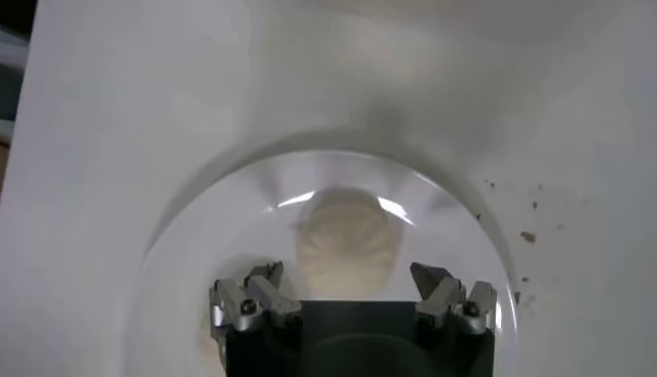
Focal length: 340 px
Tell me the distance between the camera and the spot at pixel [82, 195].
The camera's distance to the spot at pixel [82, 195] comes out to 27.7 centimeters.
Looking at this photo, what's the depth of the baozi at [346, 247]?
The estimated depth of the baozi at [346, 247] from the camera is 28.2 centimeters.
i need the depth for the plate at [206, 256]
From the viewpoint of this photo, the plate at [206, 256] is 27.0 centimeters away.
The spot at pixel [571, 173]: less than 50 centimeters from camera? True or false?
true
Let me know the depth of the spot at pixel [512, 316].
The distance from the camera to the spot at pixel [512, 316] is 27.8 centimeters.
Give me the depth of the spot at pixel [292, 222].
The spot at pixel [292, 222] appears at a camera distance of 27.7 centimeters.
Compute the depth of the spot at pixel [592, 353] in camera coordinates.
The depth of the spot at pixel [592, 353] is 31.0 centimeters.
If I'm looking through this camera, how far away is the spot at pixel [446, 78]?
In this image, the depth of the spot at pixel [446, 78] is roughly 29.7 centimeters.
